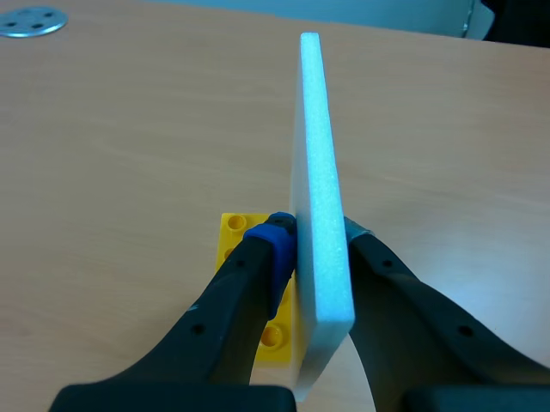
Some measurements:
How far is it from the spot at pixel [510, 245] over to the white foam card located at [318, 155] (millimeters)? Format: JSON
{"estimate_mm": 209}
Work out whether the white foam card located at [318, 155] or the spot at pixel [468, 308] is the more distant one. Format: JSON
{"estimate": "spot at pixel [468, 308]"}
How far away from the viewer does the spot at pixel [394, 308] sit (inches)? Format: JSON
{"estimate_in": 3.2}
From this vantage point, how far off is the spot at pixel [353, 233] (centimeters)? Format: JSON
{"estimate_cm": 10.6}
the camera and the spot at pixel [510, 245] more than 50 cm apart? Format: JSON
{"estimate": false}
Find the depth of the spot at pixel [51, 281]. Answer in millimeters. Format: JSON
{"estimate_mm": 207}
